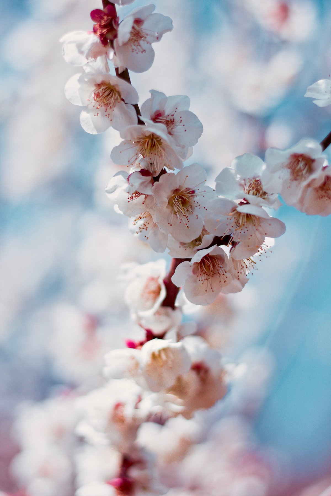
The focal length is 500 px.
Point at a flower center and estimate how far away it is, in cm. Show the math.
Location: (182, 203)
Edge pixels: (181, 221), (183, 188)
Apparent span = √((183 − 181)² + (221 − 188)²) = 33 px
True span ≈ 1.3 cm
Distance from the camera = focal length × true span / apparent span = 500 × 1.3 / 33 = 19.7 cm
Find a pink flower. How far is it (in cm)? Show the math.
Location: (242, 225)
Edge pixels: (206, 213), (278, 236)
Apparent span = √((278 − 206)² + (236 − 213)²) = 76 px
True span ≈ 2.7 cm
Distance from the camera = focal length × true span / apparent span = 500 × 2.7 / 76 = 17.8 cm
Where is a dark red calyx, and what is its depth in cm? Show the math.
Location: (105, 24)
Edge pixels: (106, 7), (106, 44)
Apparent span = 44 − 7 = 37 px
True span ≈ 1.3 cm
Distance from the camera = focal length × true span / apparent span = 500 × 1.3 / 37 = 17.6 cm
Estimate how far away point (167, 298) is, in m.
0.24
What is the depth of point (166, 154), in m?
0.18
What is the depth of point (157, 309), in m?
0.23
